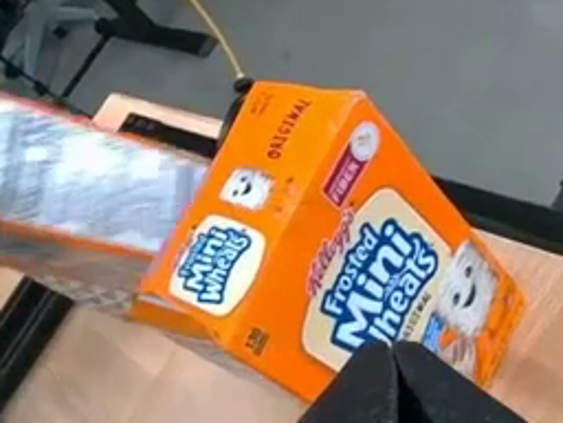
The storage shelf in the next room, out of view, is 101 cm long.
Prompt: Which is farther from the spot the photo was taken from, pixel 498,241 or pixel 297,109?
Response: Pixel 498,241

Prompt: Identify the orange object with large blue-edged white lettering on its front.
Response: It is a box of Frosted Mini Wheats cereal.

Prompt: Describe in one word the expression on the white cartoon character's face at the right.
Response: Smiling

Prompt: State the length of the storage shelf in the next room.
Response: 101 cm

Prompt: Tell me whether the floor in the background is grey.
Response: Yes, it's grey.

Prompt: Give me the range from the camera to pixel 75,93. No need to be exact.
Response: Around 296 centimeters

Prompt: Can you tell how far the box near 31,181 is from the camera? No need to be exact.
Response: Around 22 centimeters

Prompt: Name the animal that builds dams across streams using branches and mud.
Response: The beaver builds dams using branches and mud.

